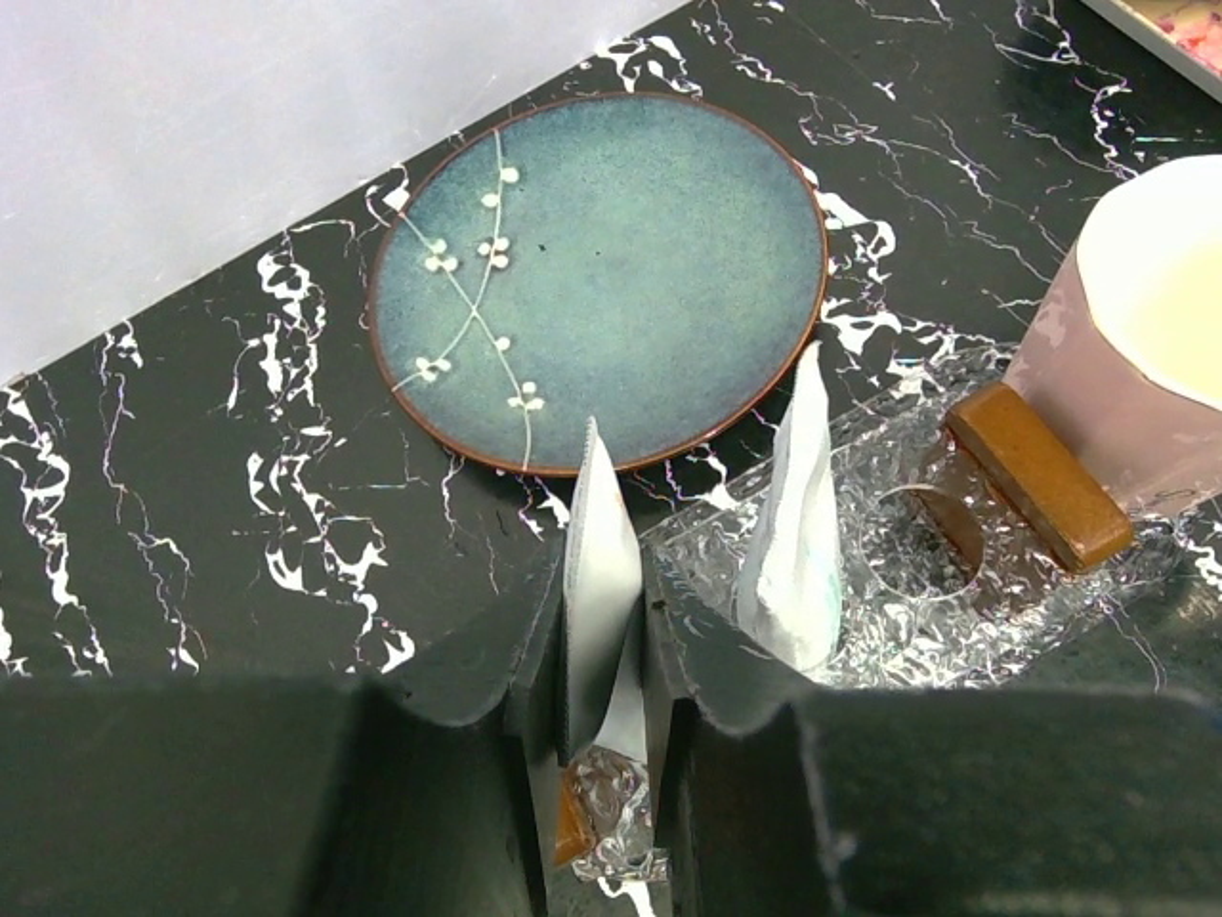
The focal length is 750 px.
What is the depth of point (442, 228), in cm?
37.6
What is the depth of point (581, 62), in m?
0.43
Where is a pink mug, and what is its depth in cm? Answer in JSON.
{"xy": [1117, 363], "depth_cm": 18.9}
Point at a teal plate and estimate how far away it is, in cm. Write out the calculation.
Location: (613, 258)
Opposite edges: (374, 319), (825, 250)
Size in the image = √((825 − 374)² + (319 − 250)²) = 456 px
Physical size ≈ 20.8 cm
Depth = focal length × physical size / size in the image = 750 × 20.8 / 456 = 34.2 cm
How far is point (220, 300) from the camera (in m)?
0.41
